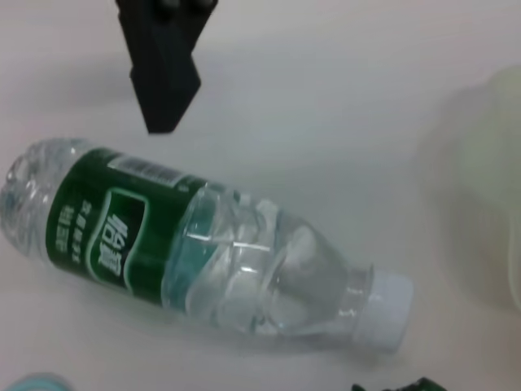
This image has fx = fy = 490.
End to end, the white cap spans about 32 millimeters.
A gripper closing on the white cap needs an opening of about 17 millimeters.
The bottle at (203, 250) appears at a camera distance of 197 millimeters.
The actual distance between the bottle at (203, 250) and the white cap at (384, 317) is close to 77 millimeters.
